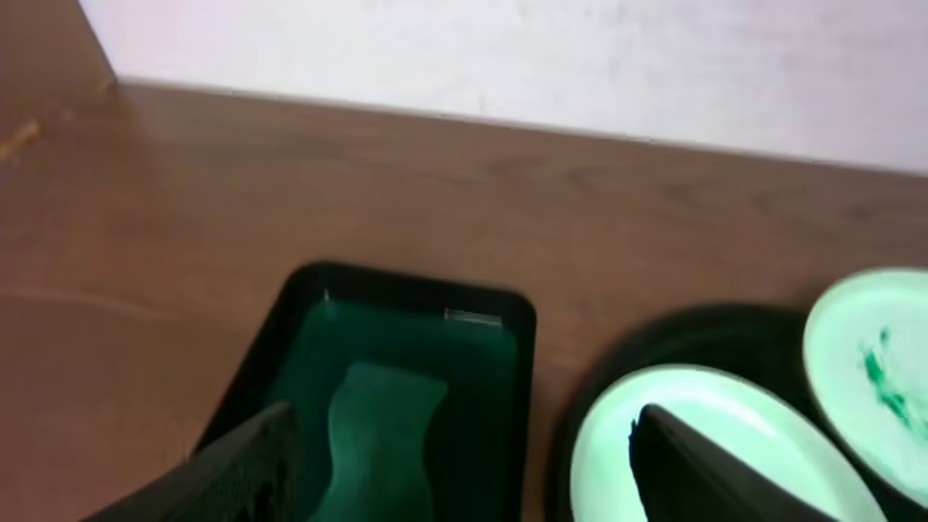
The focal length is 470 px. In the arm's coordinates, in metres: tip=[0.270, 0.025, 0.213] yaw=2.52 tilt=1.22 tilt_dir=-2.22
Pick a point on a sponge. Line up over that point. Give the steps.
Sponge: pixel (380, 434)
Where the gripper would land: below the image
Error right in the image ~ -0.041 m
Error up in the image ~ 0.084 m
Image right, in the arm's axes = (cos(yaw), sin(yaw)) = (cos(2.52), sin(2.52)) = (-0.813, 0.582)
Image up, in the arm's axes = (-sin(yaw), cos(yaw)) = (-0.582, -0.813)
Move = error right * image right + error up * image up = -0.041 * (-0.813, 0.582) + 0.084 * (-0.582, -0.813) = (-0.016, -0.092) m
Target = tip + move = (0.270, 0.025) + (-0.016, -0.092) = (0.254, -0.067) m
Length of the move = sqrt((-0.016)**2 + (-0.092)**2) = 0.093 m
Lined up before the move (within 0.02 m)? 0.093 >= 0.02, so no
